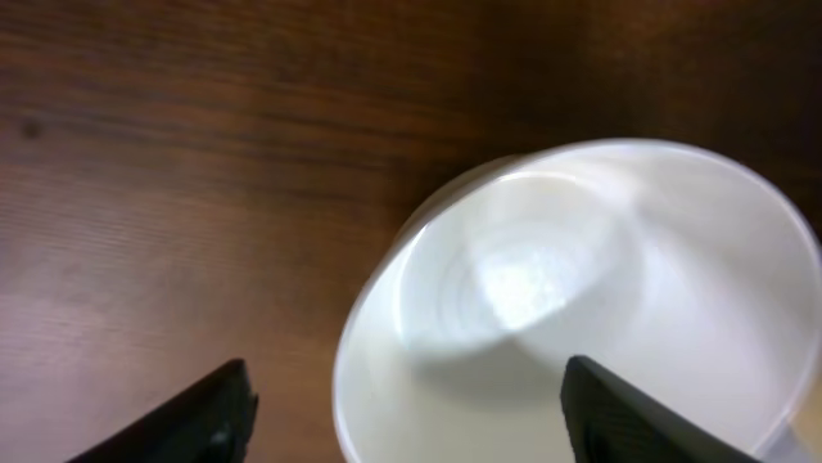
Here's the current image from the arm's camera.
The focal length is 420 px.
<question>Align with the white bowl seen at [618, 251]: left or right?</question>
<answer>right</answer>
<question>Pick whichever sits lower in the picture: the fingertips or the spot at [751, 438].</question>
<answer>the spot at [751, 438]</answer>
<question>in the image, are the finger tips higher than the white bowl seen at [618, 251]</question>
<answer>no</answer>
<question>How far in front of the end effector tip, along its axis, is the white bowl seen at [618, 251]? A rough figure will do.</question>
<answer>approximately 0.05 metres</answer>
